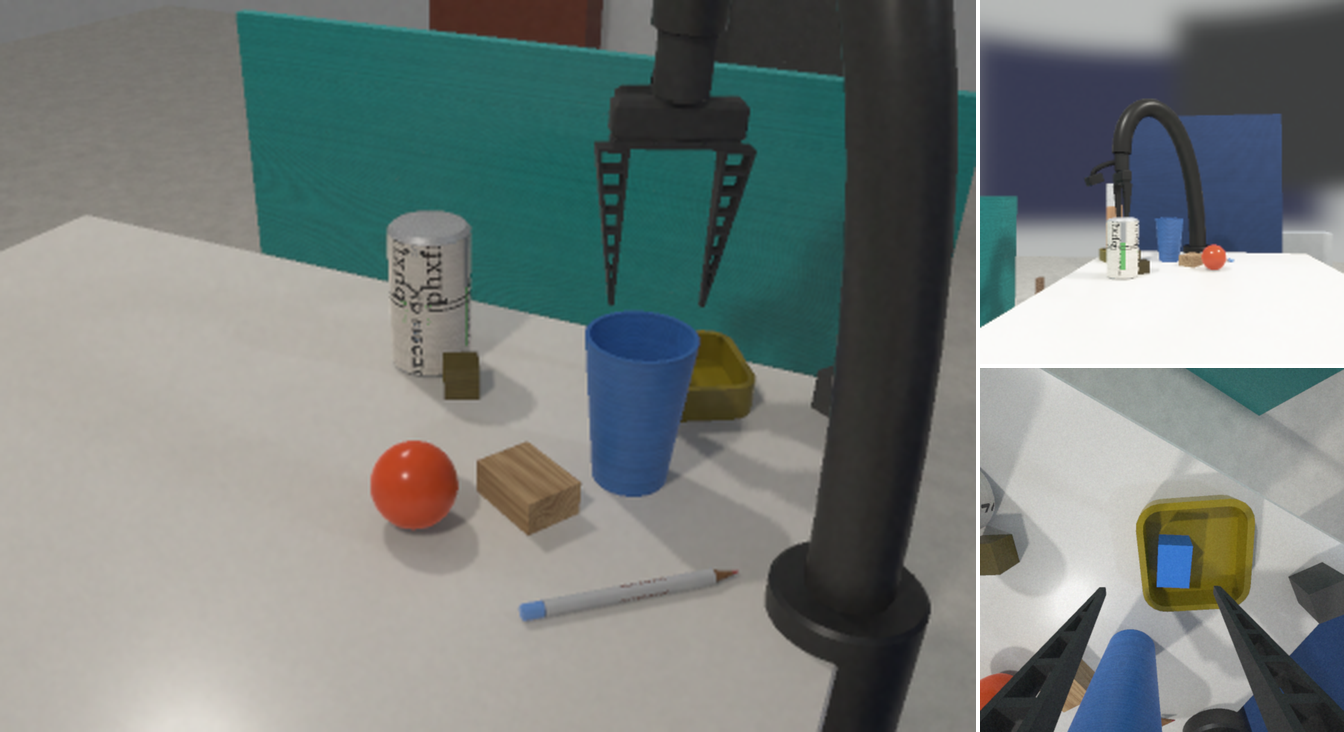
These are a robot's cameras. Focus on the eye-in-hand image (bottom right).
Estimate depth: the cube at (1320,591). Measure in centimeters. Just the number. 18.6
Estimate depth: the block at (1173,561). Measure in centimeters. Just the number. 17.8
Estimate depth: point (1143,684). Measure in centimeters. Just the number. 17.8
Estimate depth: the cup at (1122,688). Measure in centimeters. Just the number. 16.8
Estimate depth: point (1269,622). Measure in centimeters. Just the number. 23.7
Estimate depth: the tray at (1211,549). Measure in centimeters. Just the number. 20.6
